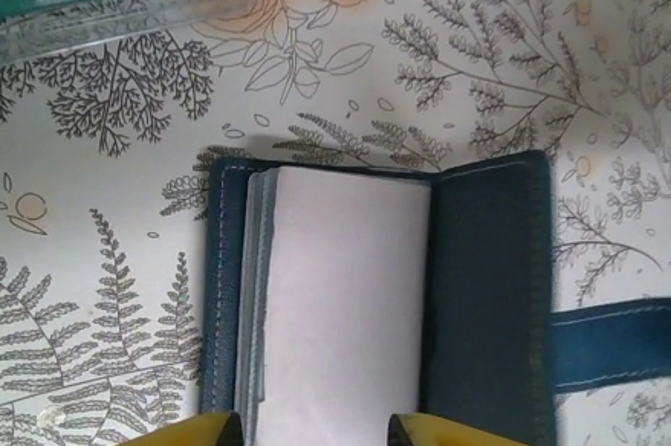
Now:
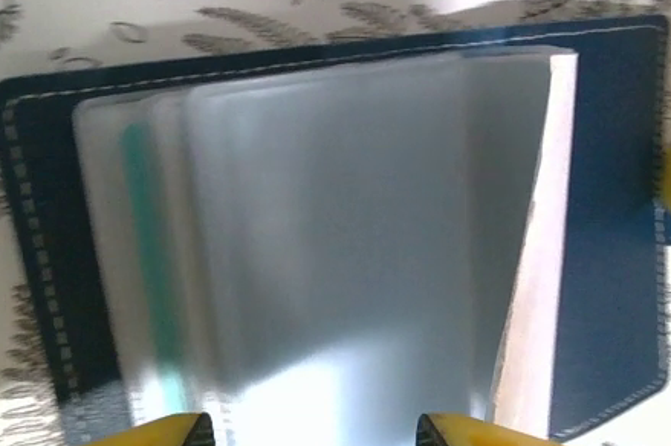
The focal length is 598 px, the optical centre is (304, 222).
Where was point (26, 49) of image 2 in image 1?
[211, 121]
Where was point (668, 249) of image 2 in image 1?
[564, 305]
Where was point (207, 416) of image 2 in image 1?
on the gripper
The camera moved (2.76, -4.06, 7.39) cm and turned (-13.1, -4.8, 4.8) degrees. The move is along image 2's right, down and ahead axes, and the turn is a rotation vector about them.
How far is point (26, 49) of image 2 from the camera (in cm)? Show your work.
Match in image 1: (211, 121)
Lens distortion: small
With the camera's turn undone = (211, 121) rotated by (13.1, 4.8, -4.8) degrees = (243, -19)
Shift in x = 243 - 26 = 217 px
Pixels from centre = 243 - 304 = -61 px
Depth = (focal length × move right - pixels from centre × move ahead) / shift = (598 × 2.76 - (-61) × 7.39) / 217 = (1650.48 - (-450.79)) / 217 = 2101.27 / 217 = 9.7 cm
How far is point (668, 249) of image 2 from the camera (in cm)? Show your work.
Match in image 1: (564, 305)
Lens distortion: small
With the camera's turn undone = (564, 305) rotated by (13.1, 4.8, -4.8) degrees = (626, 143)
Shift in y = 143 - 249 = -106 px
Pixels from centre = 143 - 222 = -79 px
Depth = (focal length × move down - pixels from centre × move ahead) / shift = (598 × (-4.06) - (-79) × 7.39) / (-106) = (-2427.88 - (-583.81)) / (-106) = -1844.07 / (-106) = 17.4 cm
